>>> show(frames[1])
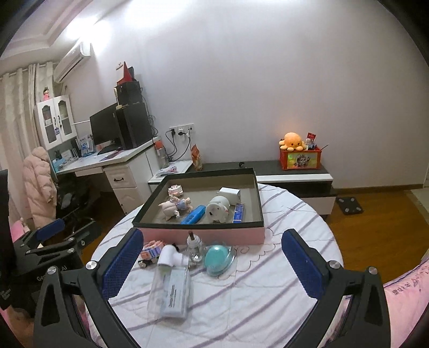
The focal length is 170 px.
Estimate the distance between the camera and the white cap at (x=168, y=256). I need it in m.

0.257m

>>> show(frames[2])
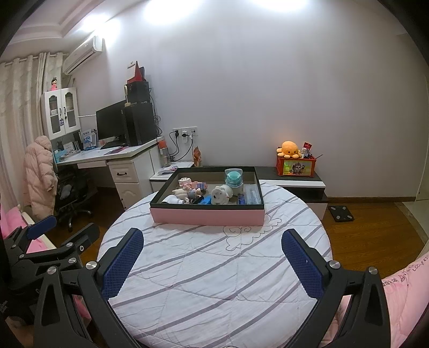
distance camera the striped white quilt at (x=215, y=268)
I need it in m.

0.277m

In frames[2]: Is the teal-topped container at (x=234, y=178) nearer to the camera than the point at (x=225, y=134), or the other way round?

The teal-topped container at (x=234, y=178)

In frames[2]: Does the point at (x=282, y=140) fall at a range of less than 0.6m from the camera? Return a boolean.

False

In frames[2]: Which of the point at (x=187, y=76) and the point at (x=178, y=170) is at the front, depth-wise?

The point at (x=178, y=170)

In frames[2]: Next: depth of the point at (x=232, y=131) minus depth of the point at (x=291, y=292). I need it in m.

1.217m

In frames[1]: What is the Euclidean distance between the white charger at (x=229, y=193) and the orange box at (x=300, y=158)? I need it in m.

0.974m

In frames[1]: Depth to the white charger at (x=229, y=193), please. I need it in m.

0.402m

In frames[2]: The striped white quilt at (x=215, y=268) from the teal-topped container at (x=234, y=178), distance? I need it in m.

0.255m

